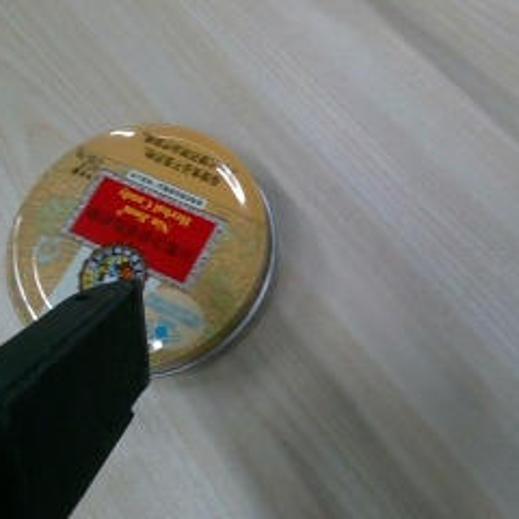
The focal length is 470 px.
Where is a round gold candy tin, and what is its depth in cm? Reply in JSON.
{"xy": [145, 208], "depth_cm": 12.5}
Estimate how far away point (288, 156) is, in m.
0.155
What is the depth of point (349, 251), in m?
0.144
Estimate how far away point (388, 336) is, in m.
0.136
